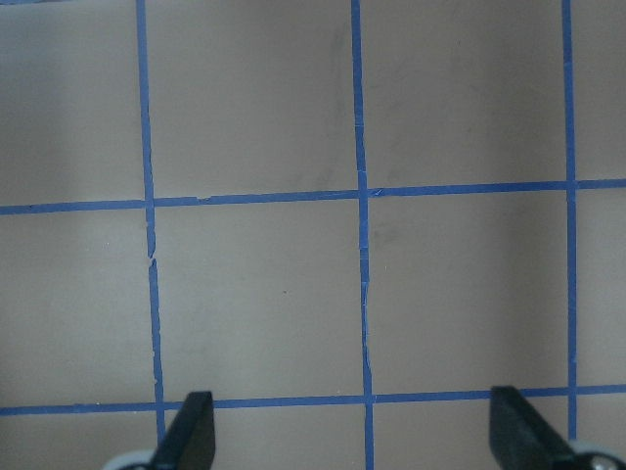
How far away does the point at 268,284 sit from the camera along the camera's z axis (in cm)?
52.4

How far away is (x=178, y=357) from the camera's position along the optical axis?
52.9 cm

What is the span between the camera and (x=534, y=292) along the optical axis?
522mm

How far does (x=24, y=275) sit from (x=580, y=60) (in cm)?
67.9

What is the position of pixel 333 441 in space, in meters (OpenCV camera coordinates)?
(0.022, 0.240, 0.534)

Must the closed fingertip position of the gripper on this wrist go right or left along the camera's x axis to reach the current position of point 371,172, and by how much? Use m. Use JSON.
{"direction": "right", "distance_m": 0.052}

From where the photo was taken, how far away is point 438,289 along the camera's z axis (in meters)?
0.52

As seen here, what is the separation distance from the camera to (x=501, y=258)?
20.49 inches

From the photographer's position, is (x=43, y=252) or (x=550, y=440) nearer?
(x=550, y=440)

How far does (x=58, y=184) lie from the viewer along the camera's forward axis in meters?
0.52

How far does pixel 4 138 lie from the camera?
1.699ft

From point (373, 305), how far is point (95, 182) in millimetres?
348

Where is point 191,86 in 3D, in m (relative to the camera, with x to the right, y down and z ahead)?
(-0.139, -0.169, 0.513)

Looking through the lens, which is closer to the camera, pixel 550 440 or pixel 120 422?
pixel 550 440

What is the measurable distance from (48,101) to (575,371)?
681 millimetres

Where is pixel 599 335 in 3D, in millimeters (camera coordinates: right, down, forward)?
(329, 114, 524)

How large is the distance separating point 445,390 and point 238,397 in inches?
9.53

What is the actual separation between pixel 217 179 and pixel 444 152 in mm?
259

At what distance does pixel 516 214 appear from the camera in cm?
51.7

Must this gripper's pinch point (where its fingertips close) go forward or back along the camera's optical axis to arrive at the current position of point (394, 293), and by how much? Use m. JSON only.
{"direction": "forward", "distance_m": 0.363}

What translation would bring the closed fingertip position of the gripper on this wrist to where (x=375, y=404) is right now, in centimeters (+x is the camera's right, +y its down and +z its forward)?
(5.9, 13.9, 37.0)

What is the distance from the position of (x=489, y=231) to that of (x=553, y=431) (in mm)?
428

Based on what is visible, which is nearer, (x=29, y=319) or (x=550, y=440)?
(x=550, y=440)

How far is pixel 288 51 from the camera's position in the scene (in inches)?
20.07

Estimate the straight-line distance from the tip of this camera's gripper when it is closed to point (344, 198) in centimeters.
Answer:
37.2
